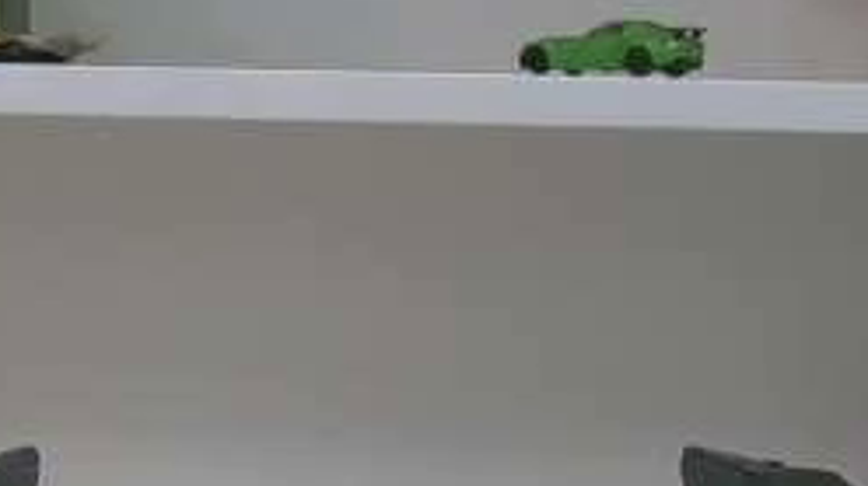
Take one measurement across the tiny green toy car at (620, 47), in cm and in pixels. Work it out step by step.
Actual span ≈ 7.9 cm
Opposite edges: (523, 47), (705, 47)
Span in pixels = 705 - 523 = 182 px
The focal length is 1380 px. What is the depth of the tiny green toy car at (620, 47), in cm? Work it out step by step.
Depth = focal length × actual span / span in pixels = 1380 × 7.9 / 182 = 59.9 cm
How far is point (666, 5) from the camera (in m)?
0.738
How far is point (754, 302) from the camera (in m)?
0.748
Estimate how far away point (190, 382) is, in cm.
75.4
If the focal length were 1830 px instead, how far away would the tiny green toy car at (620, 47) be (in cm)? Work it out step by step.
Depth = focal length × actual span / span in pixels = 1830 × 7.9 / 182 = 79.4 cm
